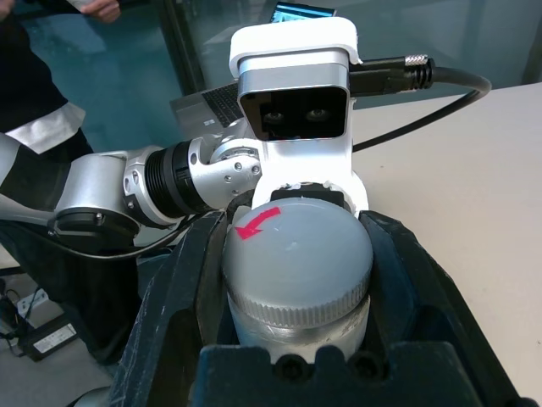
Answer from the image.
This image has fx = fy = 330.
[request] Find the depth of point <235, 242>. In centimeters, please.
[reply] 12.1 centimeters
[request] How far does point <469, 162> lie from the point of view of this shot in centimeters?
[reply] 47.4 centimeters
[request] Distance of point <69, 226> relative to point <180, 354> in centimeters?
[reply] 23.2 centimeters
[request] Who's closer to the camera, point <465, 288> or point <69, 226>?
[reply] point <69, 226>
